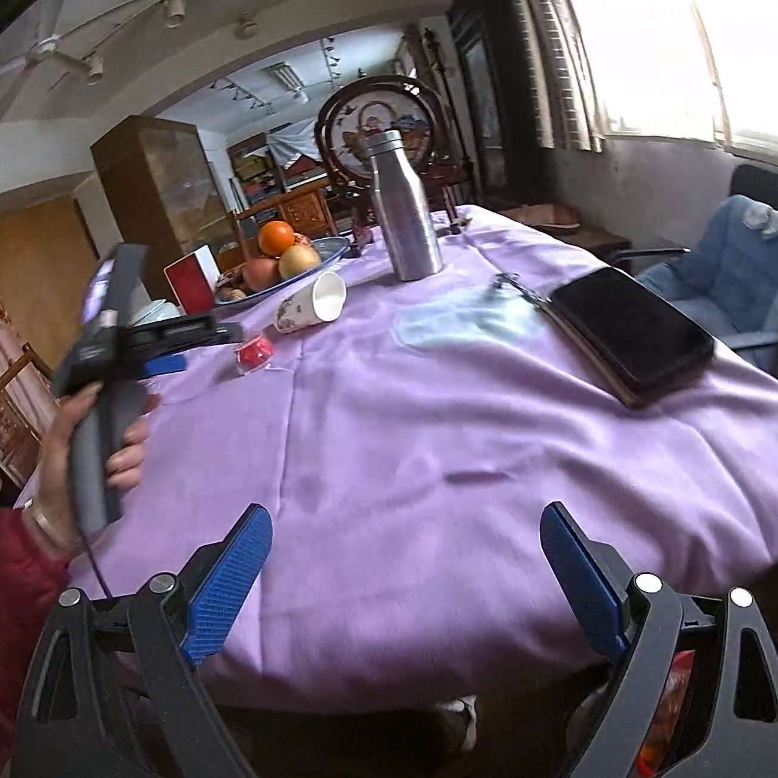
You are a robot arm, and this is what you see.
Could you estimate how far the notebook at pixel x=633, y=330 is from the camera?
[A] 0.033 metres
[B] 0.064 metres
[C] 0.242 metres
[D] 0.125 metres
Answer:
C
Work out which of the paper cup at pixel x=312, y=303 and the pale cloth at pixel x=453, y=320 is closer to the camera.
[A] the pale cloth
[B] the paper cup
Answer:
A
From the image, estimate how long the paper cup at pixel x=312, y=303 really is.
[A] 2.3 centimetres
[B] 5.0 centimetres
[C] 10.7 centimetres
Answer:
C
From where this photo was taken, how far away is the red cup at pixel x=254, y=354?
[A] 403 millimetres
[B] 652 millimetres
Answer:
A
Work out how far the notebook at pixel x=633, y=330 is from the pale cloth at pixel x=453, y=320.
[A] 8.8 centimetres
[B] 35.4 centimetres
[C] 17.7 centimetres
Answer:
C
